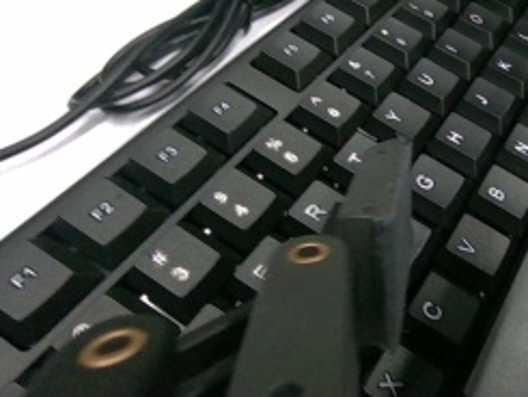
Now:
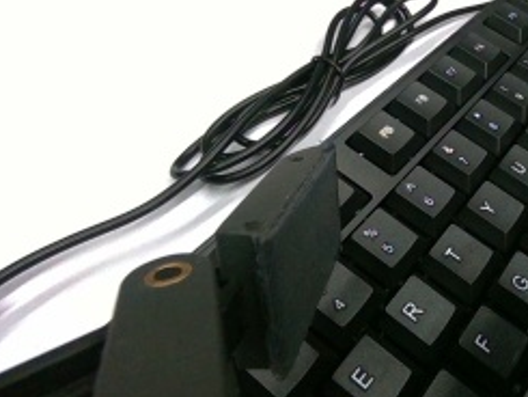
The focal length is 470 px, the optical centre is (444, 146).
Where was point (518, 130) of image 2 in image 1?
[426, 45]
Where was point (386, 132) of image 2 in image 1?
[290, 50]
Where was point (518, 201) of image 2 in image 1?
[424, 109]
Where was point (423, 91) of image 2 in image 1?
[330, 11]
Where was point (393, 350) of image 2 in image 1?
hidden
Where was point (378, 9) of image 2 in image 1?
out of view
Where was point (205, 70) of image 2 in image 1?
[104, 4]
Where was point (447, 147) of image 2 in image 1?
[353, 63]
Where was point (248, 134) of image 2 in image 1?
[153, 65]
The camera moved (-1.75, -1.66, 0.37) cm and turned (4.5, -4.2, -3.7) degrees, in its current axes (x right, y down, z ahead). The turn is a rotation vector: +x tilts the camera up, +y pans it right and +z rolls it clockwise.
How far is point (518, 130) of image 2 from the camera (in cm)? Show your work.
Match in image 1: (426, 45)
Lens distortion: small
Without the rotation = (426, 45) rotated by (-4.5, 4.2, 3.7) degrees = (466, 83)
Shift in x = 466 - 518 = -52 px
Pixels from centre = 466 - 444 = 22 px
Depth = (focal length * move right - pixels from centre * move ahead) / shift = (470 * (-1.75) - 22 * 0.37) / (-52) = (-822.5 - 8.14) / (-52) = -830.64 / (-52) = 16.0 cm
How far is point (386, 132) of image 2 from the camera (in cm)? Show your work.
Match in image 1: (290, 50)
Lens distortion: small
Without the rotation = (290, 50) rotated by (-4.5, 4.2, 3.7) degrees = (334, 81)
Shift in x = 334 - 386 = -52 px
Pixels from centre = 334 - 444 = -110 px
Depth = (focal length * move right - pixels from centre * move ahead) / shift = (470 * (-1.75) - (-110) * 0.37) / (-52) = (-822.5 - (-40.7)) / (-52) = -781.8 / (-52) = 15.0 cm
